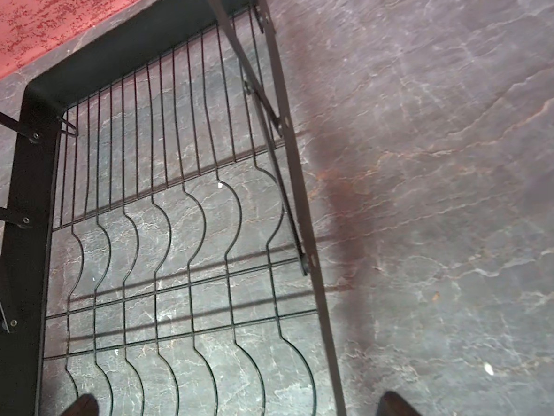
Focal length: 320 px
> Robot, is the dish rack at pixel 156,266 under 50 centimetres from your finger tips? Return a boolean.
true
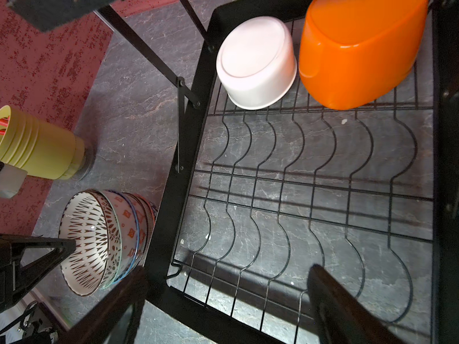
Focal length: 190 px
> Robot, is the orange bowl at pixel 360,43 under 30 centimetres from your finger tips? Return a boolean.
true
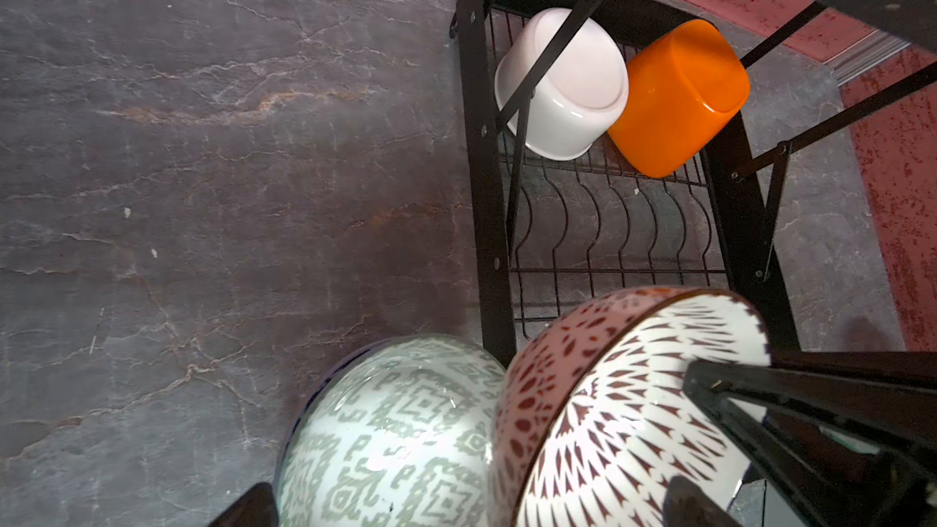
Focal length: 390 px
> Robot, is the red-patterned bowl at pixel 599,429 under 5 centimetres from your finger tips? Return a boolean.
false
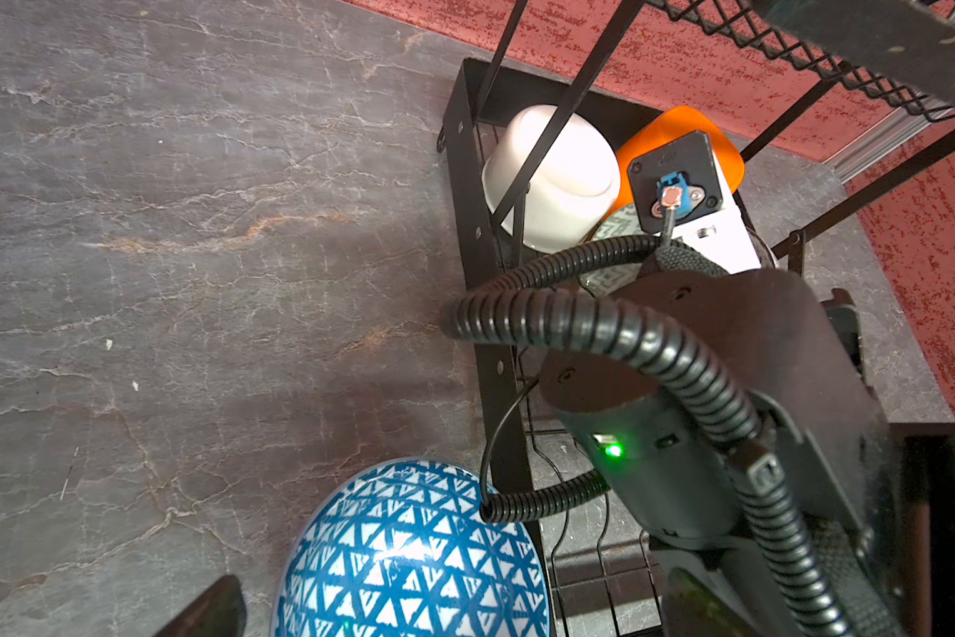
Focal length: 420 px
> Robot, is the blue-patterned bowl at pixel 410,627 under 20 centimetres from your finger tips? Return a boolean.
true
